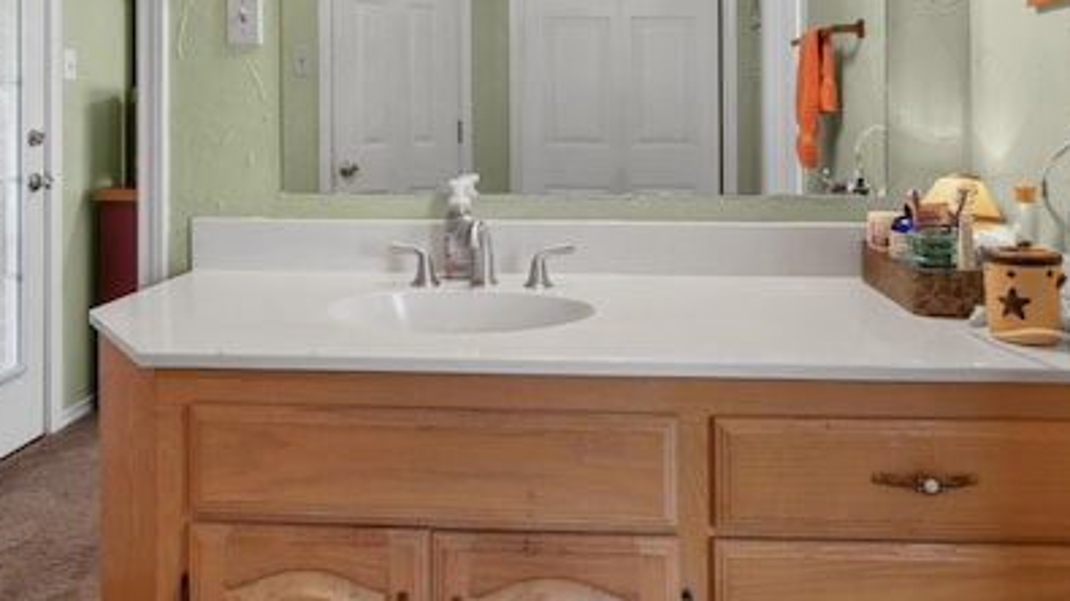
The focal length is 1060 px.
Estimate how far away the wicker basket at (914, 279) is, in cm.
159.5
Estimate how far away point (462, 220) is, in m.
1.929
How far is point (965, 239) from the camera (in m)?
1.614
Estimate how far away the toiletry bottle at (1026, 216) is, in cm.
163.9
